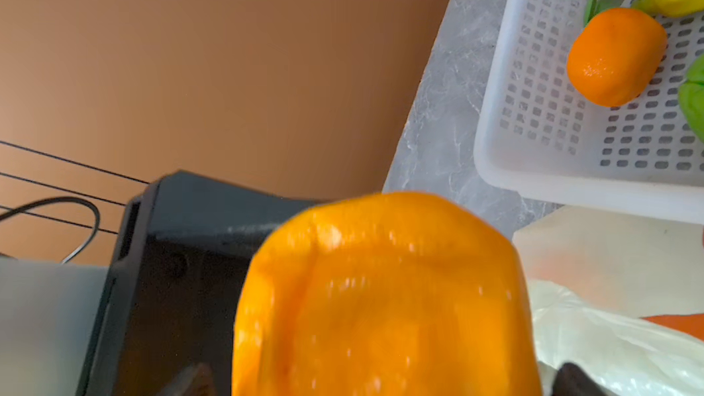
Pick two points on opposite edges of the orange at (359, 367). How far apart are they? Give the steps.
Real span ≈ 5.9 cm
Edges: (232, 367), (536, 367)
Apparent span = 536 - 232 = 304 px
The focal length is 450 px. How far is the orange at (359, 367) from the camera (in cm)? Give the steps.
Depth = focal length · real span / apparent span = 450 · 5.9 / 304 = 8.7 cm
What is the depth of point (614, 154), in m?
0.378
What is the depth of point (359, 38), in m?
0.709
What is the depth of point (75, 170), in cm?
57.9
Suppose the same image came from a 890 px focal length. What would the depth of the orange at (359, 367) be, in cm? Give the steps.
Depth = focal length · real span / apparent span = 890 · 5.9 / 304 = 17.3 cm
